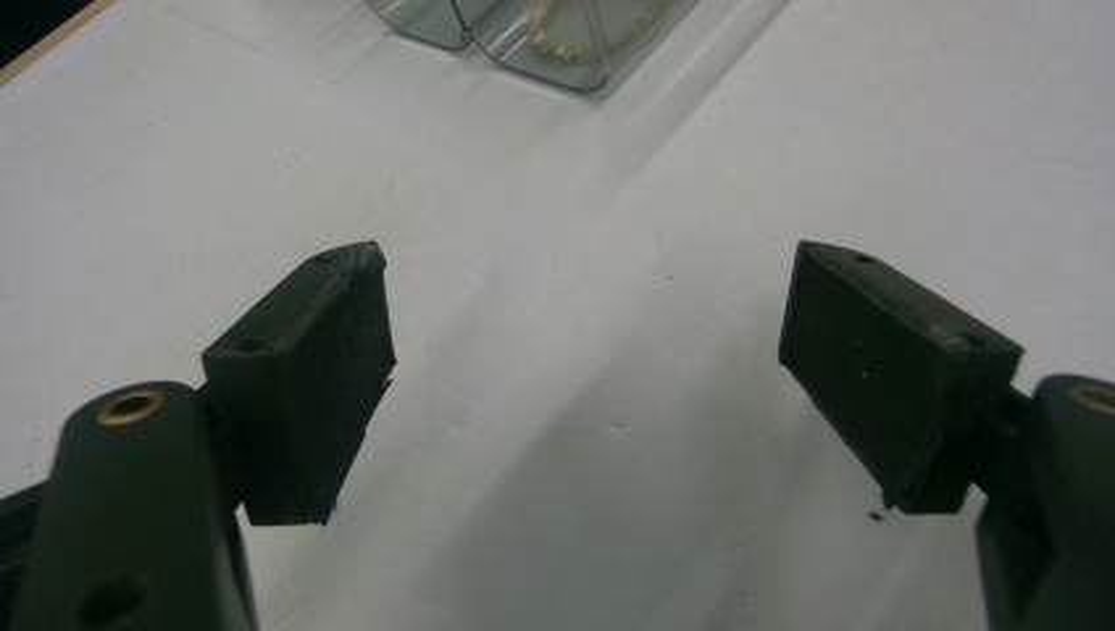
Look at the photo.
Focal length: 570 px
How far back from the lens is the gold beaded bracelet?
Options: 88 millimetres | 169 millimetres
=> 169 millimetres
